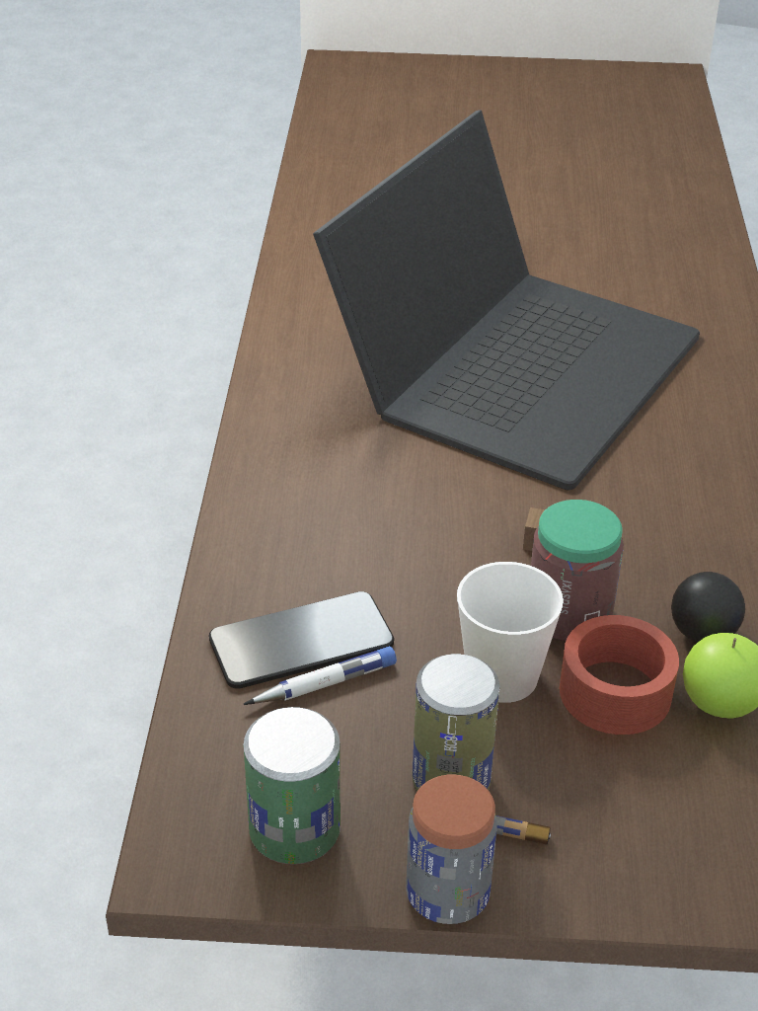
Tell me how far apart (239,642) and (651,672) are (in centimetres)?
37.5

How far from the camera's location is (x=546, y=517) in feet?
4.411

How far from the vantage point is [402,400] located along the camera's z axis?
5.425 ft

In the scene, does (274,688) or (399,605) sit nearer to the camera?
(274,688)

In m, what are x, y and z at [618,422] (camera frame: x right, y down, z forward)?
(0.262, -0.091, 1.628)

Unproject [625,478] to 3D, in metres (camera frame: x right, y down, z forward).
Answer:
(0.260, -0.029, 1.572)

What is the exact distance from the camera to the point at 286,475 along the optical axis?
1.567m

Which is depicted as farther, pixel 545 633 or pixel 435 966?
pixel 435 966

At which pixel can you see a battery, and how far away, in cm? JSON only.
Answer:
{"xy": [523, 830], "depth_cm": 119.9}

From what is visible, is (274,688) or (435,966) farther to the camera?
(435,966)

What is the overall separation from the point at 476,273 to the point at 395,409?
0.235 m

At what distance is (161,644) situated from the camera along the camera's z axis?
7.722ft

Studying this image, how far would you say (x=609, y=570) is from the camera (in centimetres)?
133.0

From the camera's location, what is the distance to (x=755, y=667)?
4.180ft

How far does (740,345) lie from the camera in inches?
69.69

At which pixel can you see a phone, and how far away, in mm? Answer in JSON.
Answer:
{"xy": [299, 639], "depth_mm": 1369}

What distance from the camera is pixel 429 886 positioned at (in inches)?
43.91

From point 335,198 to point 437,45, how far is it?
0.515 meters

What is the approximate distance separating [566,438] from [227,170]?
219.0 centimetres
